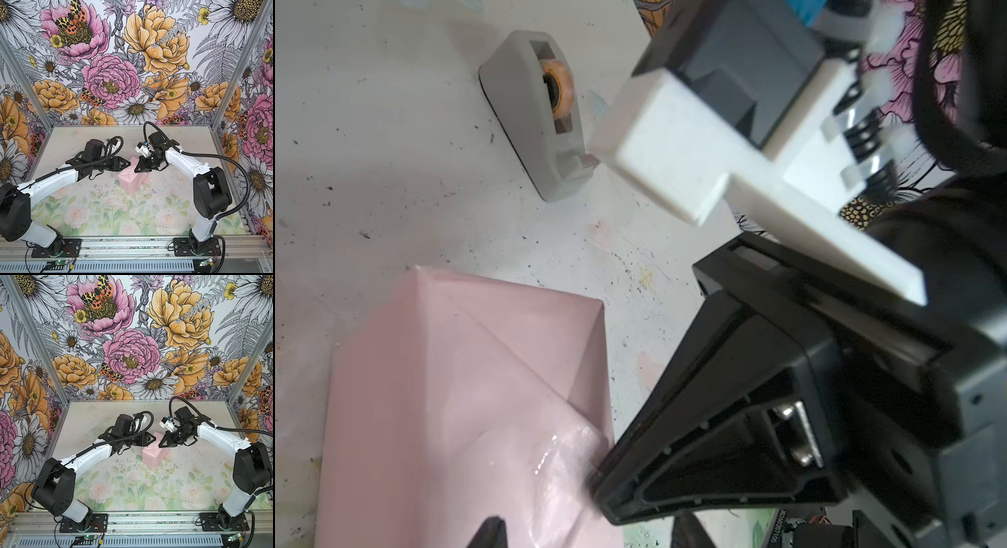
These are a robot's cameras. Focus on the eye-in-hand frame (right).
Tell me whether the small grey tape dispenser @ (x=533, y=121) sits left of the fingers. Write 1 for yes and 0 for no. 1
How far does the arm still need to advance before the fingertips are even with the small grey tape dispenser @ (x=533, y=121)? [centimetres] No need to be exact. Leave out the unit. 30
